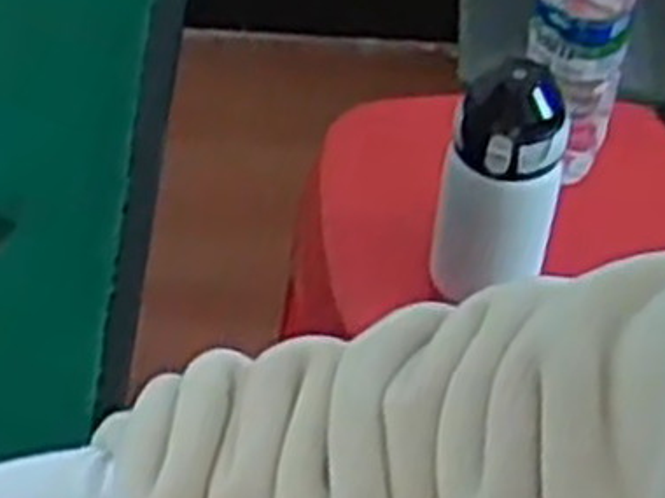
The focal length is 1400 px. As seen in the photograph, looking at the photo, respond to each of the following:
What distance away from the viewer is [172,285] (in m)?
1.456

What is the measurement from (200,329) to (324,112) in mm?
374

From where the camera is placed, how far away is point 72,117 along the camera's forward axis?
587mm

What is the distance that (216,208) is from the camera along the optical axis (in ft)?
4.870

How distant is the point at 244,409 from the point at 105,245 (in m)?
0.187

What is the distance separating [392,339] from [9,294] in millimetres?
198

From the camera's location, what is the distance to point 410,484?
325mm

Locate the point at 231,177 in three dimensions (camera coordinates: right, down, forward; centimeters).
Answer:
(-10.8, -7.7, 151.3)

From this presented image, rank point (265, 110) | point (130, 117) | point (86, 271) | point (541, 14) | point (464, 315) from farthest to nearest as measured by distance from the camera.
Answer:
point (265, 110) → point (541, 14) → point (130, 117) → point (86, 271) → point (464, 315)

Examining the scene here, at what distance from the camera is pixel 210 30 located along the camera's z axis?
1717 millimetres

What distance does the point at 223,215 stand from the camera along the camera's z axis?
4.844 feet

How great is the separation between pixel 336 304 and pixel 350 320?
16mm

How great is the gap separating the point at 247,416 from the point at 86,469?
2.24 inches

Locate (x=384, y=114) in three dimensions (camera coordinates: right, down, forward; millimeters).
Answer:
(37, -96, 1010)

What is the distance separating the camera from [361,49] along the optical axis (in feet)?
5.805

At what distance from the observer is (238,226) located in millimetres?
1471

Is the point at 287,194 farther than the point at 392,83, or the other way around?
the point at 392,83

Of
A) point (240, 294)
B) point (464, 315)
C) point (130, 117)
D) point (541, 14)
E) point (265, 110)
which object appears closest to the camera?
point (464, 315)

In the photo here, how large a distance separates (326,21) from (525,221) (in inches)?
37.73

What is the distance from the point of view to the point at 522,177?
841mm

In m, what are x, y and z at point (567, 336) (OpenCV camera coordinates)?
(0.055, 0.020, 0.322)

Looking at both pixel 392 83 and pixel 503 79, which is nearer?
pixel 503 79

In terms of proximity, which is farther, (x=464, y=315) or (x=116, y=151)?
(x=116, y=151)
